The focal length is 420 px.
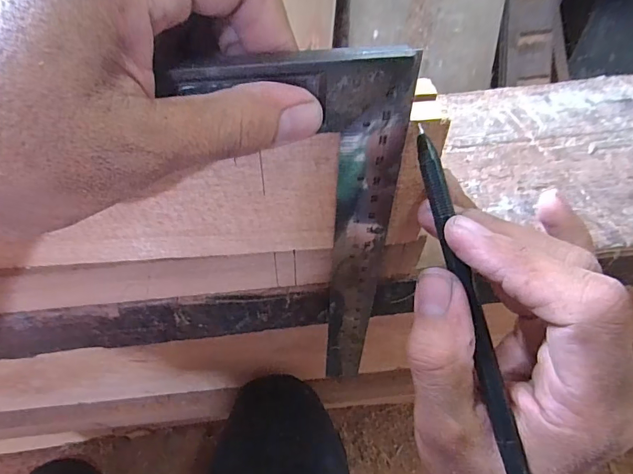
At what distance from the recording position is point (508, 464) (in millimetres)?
152

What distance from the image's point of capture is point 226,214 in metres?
0.196

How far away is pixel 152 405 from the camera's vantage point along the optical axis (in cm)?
60.4

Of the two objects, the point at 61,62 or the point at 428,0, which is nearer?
the point at 61,62

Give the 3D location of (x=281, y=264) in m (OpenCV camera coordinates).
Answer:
(-0.020, 0.016, 0.230)

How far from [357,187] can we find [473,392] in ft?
0.321

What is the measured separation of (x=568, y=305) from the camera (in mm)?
130

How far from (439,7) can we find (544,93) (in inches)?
20.56

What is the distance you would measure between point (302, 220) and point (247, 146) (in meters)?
0.070

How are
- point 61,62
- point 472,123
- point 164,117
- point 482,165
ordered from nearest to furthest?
point 61,62 < point 164,117 < point 482,165 < point 472,123

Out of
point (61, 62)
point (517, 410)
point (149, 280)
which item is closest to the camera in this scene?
point (61, 62)

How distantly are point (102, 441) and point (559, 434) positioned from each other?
0.849 m

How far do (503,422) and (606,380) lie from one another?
0.039m

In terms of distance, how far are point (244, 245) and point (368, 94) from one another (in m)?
0.096

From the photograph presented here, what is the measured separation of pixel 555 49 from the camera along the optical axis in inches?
38.85

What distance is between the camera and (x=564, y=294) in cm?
13.1

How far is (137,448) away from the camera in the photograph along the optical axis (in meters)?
0.738

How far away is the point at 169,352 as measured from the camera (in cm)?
52.3

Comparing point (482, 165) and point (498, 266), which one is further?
point (482, 165)

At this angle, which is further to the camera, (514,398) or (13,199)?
(514,398)

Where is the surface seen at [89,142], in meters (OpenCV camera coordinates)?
(-0.063, -0.026, 0.115)

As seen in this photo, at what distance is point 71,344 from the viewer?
250mm

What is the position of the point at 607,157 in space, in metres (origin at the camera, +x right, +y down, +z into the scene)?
(0.212, -0.056, 0.330)
